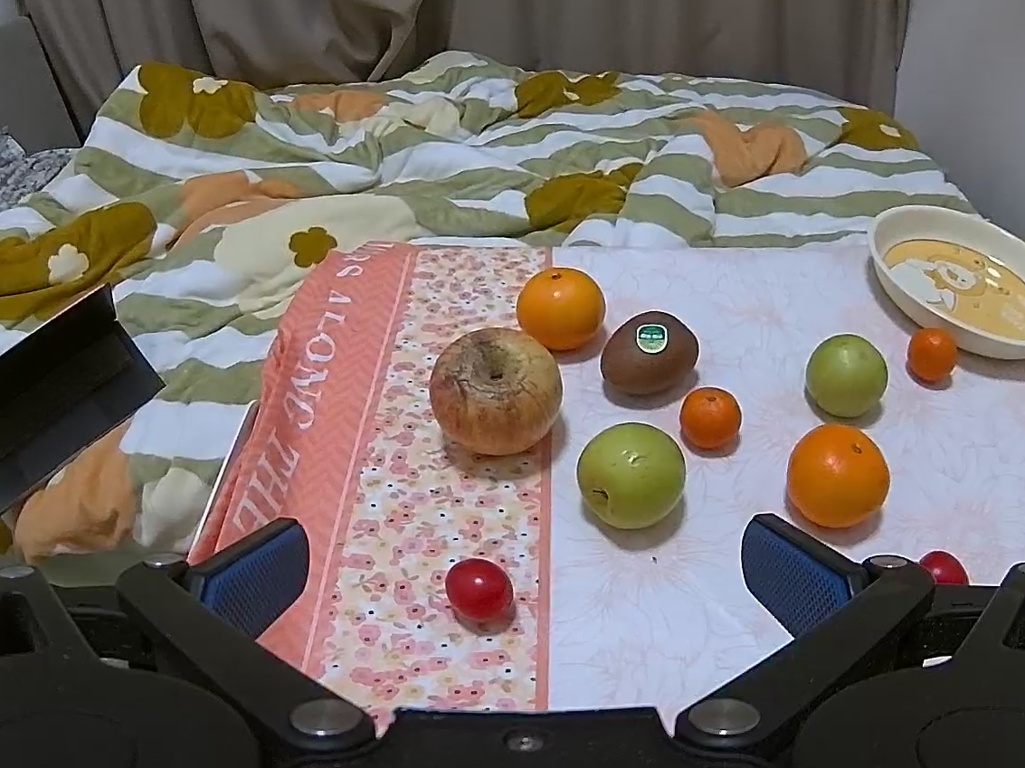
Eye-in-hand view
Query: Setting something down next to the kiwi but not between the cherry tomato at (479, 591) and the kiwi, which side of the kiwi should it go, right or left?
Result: right
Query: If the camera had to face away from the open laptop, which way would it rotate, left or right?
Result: right
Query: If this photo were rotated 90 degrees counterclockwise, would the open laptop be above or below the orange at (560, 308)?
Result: below
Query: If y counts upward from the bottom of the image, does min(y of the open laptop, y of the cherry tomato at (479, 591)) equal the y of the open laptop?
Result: no
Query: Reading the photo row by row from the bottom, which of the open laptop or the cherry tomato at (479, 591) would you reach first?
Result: the cherry tomato
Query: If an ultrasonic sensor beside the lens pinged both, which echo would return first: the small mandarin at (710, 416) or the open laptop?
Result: the small mandarin
